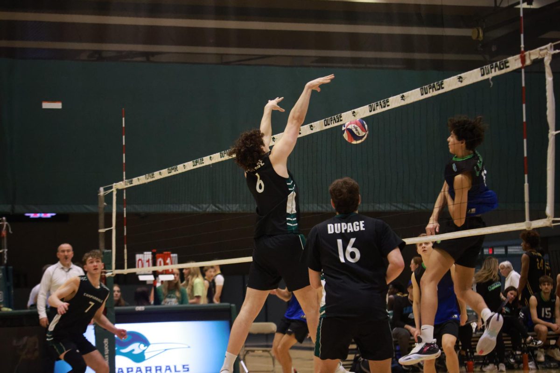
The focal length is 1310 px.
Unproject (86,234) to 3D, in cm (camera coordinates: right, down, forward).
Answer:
(-509, 128, 3441)

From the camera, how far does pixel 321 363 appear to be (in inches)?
344

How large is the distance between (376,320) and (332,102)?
19.5m

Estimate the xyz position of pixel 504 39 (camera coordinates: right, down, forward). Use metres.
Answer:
(4.57, -3.00, 26.67)

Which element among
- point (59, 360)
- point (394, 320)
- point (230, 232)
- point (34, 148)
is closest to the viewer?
point (59, 360)

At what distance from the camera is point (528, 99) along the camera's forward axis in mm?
26547

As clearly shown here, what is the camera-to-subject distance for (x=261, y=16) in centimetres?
2764

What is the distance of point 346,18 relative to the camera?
91.5 feet

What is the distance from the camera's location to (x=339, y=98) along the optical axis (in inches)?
1089

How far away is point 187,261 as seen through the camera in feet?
114

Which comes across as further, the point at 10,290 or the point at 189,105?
the point at 189,105

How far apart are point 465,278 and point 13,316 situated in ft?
27.0

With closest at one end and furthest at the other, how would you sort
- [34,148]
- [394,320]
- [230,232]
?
[394,320]
[34,148]
[230,232]

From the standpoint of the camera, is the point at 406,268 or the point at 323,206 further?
the point at 406,268

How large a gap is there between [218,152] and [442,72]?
4.92m

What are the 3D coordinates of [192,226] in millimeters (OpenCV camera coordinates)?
(-2053, 947, 30891)

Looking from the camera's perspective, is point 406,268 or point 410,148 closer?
point 410,148

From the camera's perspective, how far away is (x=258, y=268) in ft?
33.7

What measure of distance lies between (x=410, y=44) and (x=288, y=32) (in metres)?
2.59

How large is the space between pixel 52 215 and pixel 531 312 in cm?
1311

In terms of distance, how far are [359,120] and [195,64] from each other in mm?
15163

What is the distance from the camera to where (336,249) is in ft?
28.1

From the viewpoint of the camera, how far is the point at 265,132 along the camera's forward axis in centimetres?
1165
